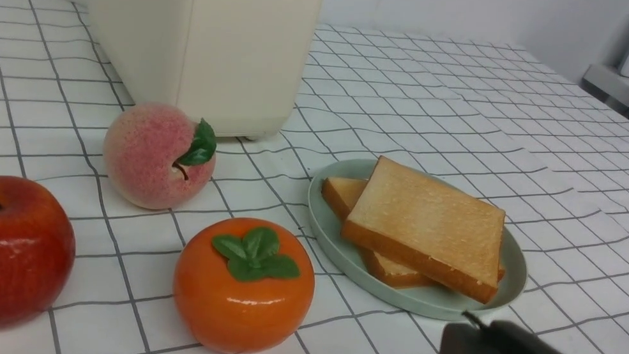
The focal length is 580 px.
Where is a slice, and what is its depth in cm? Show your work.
Position in the image: (417, 221)
Edge pixels: (360, 195), (499, 259)
Apparent size = sqrt((499 - 360)^2 + (259 - 195)^2) = 153 px
Real size: about 11.3 cm
Distance = focal length * real size / apparent size = 580 * 11.3 / 153 = 42.8 cm
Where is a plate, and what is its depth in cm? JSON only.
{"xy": [431, 301], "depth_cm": 42.1}
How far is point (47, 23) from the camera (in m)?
0.628
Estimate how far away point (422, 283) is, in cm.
42.8
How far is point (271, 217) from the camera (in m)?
0.455
